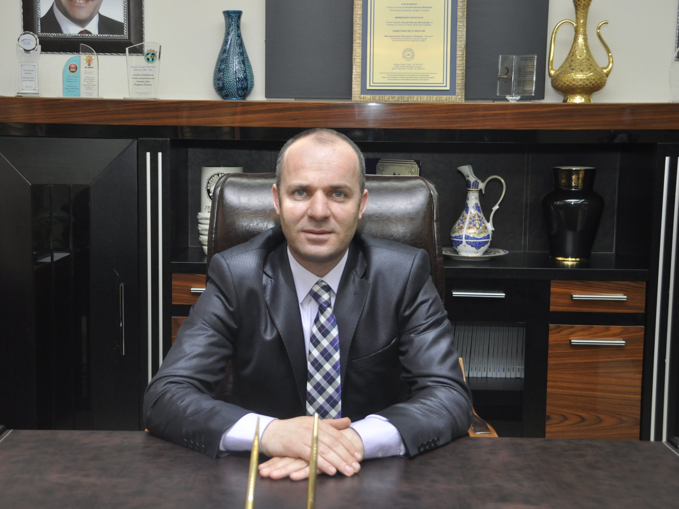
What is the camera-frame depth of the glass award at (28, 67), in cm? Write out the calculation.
Opposite edges: (28, 31), (28, 96)
Real span across the view ≈ 20.5 cm
Span in pixels = 96 - 31 = 65 px
Focal length ≈ 1010 px
Distance = focal length × real span / span in pixels = 1010 × 20.5 / 65 = 318.5 cm
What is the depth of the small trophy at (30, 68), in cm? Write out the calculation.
Opposite edges: (28, 31), (28, 96)
Real span across the view ≈ 20.6 cm
Span in pixels = 96 - 31 = 65 px
Distance = focal length × real span / span in pixels = 1010 × 20.6 / 65 = 320.1 cm
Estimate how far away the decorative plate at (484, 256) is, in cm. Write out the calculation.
Opposite edges: (442, 252), (508, 253)
Real span across the view ≈ 21.4 cm
Span in pixels = √((508 - 442)² + (253 - 252)²) = 66 px
Distance = focal length × real span / span in pixels = 1010 × 21.4 / 66 = 327.5 cm
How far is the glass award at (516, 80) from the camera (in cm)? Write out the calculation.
Opposite edges: (515, 55), (515, 100)
Real span across the view ≈ 14.2 cm
Span in pixels = 100 - 55 = 45 px
Distance = focal length × real span / span in pixels = 1010 × 14.2 / 45 = 318.7 cm
